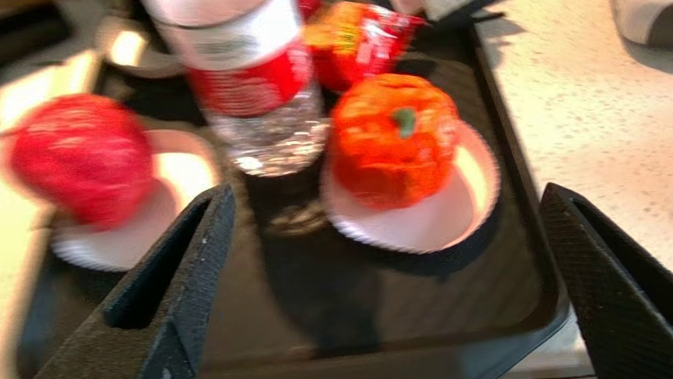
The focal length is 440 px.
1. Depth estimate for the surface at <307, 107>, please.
0.291 m
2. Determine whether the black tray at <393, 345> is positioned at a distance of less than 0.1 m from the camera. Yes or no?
no
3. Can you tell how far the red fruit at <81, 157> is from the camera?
0.268 m
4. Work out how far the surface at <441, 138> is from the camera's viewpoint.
0.261 m
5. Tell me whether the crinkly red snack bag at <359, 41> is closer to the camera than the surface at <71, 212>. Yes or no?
no
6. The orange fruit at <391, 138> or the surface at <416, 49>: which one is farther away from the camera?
the surface at <416, 49>
